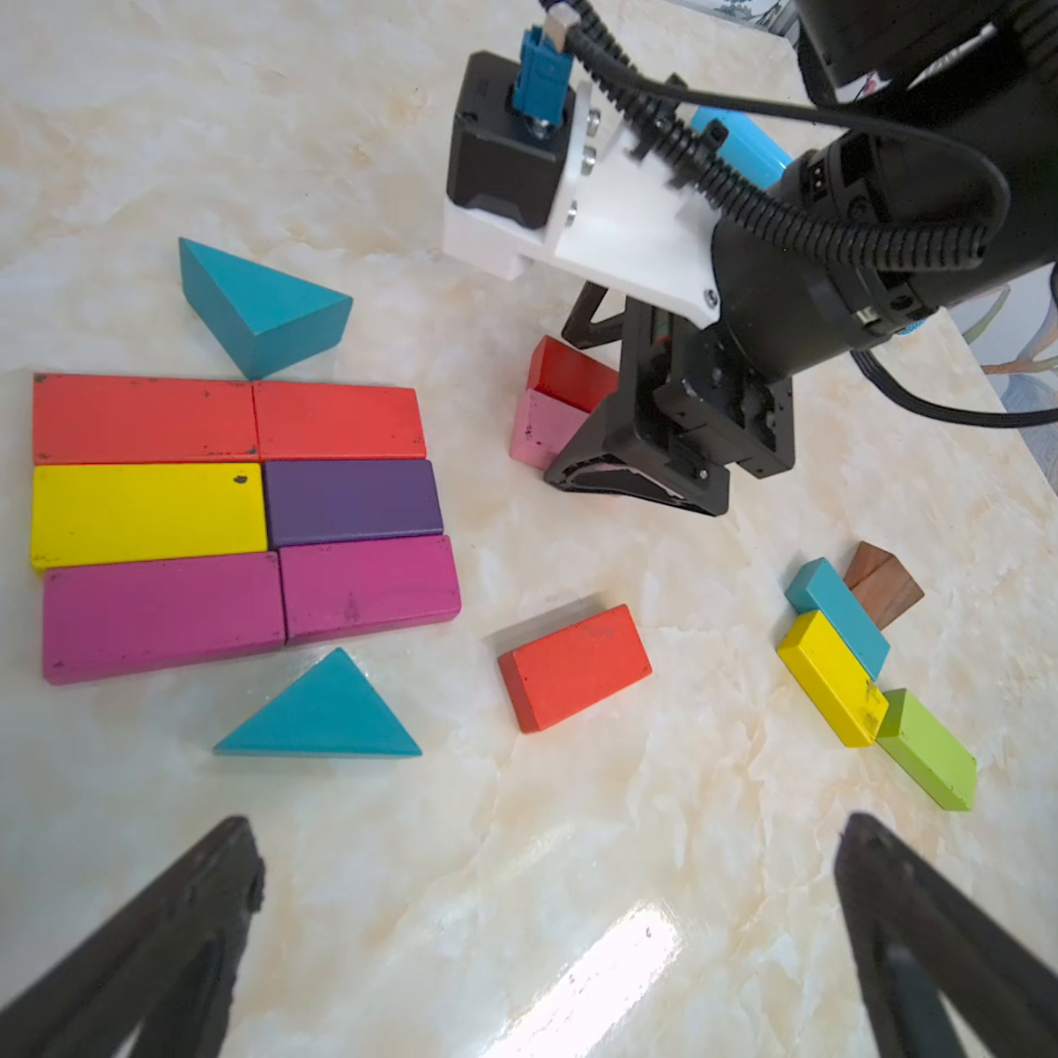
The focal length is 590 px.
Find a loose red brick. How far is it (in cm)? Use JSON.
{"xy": [573, 669], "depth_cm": 23.2}
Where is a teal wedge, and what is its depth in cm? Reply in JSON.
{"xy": [264, 302], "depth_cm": 20.8}
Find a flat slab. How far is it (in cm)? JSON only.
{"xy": [245, 515], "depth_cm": 19.5}
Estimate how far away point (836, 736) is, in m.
0.31
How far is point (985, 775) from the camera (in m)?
0.35
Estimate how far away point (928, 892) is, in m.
0.07
